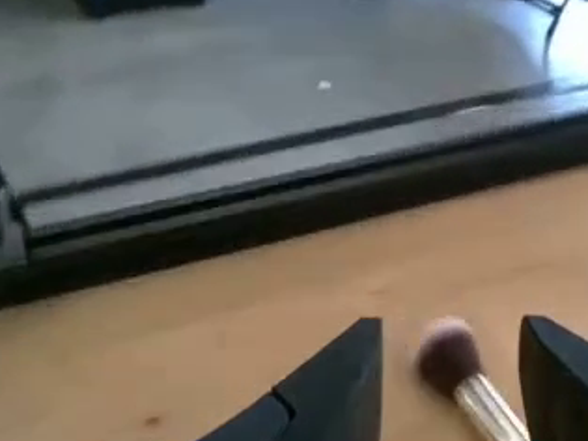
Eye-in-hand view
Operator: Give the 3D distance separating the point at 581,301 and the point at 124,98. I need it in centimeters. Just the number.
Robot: 222.1
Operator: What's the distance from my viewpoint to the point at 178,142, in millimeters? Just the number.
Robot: 2039
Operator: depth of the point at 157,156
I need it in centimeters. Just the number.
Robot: 199.0
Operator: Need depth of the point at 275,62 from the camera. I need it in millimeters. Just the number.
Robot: 2428
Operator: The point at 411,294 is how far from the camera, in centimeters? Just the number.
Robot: 23.4
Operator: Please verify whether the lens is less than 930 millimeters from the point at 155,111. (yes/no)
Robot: No.
